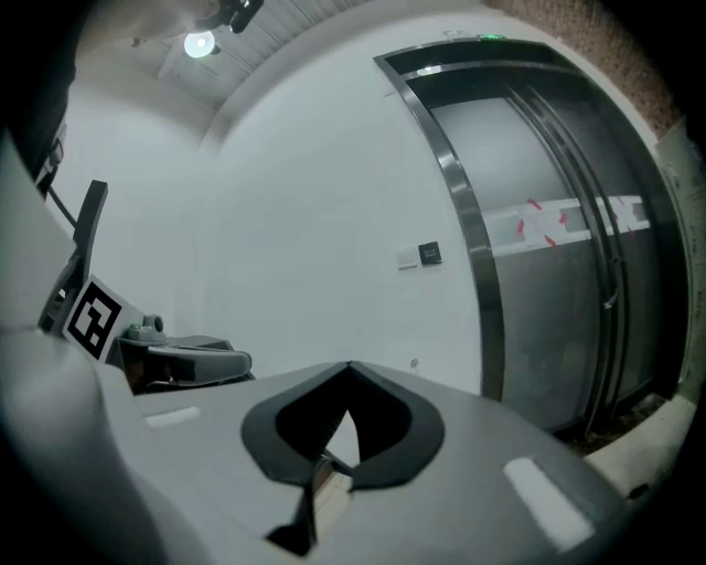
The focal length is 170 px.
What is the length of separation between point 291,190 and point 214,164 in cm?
241.2

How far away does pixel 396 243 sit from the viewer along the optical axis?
0.740 metres

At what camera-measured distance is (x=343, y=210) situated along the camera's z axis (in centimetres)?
86.2

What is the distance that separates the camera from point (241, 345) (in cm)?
122.4

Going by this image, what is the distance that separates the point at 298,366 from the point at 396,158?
1331mm

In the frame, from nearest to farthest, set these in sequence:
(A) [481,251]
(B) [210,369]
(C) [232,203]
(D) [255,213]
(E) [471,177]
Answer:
1. (B) [210,369]
2. (A) [481,251]
3. (E) [471,177]
4. (D) [255,213]
5. (C) [232,203]

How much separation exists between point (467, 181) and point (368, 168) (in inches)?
20.02

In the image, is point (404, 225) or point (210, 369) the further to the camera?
point (404, 225)

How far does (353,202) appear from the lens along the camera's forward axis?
2.753 ft

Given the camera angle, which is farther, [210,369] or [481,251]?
[481,251]

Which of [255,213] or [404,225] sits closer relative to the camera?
[404,225]

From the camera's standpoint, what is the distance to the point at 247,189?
4.247 feet

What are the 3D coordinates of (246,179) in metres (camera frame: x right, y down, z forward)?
(-1.056, -1.004, 1.331)

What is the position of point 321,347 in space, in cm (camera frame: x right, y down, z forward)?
(-17.7, 36.9, 88.1)

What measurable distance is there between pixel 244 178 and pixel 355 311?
1.722 m

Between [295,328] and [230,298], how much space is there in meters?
0.856

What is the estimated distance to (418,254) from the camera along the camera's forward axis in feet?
2.286

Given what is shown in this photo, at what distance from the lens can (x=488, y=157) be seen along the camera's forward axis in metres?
0.612

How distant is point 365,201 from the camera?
2.662ft

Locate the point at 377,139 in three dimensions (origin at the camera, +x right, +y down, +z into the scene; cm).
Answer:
(14.3, -82.5, 79.6)

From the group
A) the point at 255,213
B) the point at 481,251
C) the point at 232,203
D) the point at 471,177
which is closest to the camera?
the point at 481,251

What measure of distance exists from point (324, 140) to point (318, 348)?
136.2cm

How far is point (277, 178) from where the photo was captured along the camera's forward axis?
1.119m
